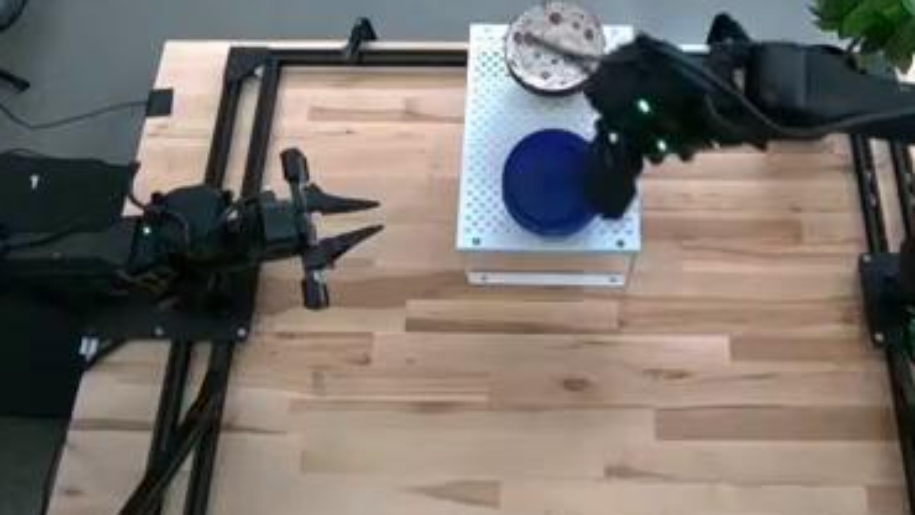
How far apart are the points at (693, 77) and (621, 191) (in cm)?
14.8
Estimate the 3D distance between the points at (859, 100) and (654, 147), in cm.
18.2
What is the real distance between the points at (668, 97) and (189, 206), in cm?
49.6
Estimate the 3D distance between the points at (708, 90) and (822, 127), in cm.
9.8
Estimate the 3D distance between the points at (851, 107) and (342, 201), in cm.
55.2
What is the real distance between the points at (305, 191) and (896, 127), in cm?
61.6
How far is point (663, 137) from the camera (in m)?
0.705
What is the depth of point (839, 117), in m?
0.629
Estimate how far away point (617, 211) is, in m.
0.728
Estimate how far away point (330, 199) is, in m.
0.893
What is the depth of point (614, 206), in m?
0.724
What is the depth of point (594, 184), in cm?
71.2
